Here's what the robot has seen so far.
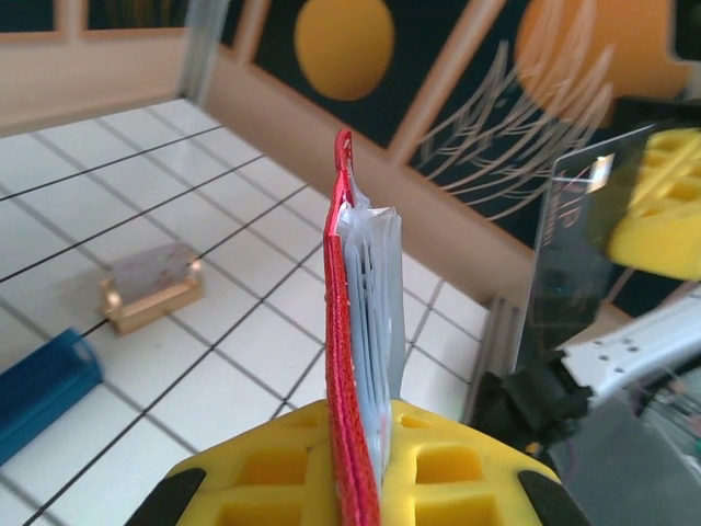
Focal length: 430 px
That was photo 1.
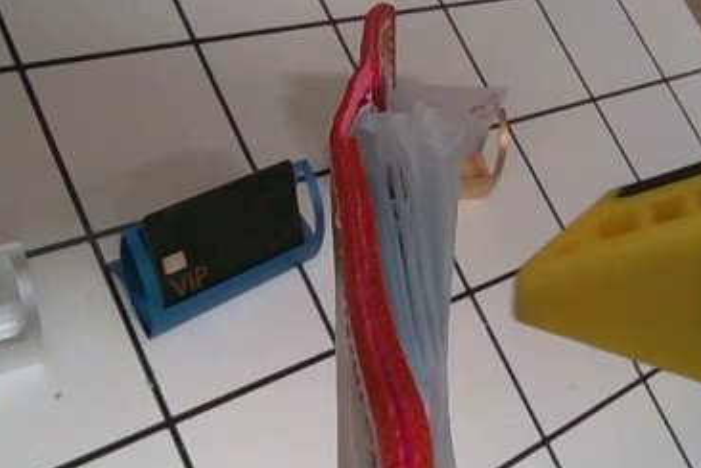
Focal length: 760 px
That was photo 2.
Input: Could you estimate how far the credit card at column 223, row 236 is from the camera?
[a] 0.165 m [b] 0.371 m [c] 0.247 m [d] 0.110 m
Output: b
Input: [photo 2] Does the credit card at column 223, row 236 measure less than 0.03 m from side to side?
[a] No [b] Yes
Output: a
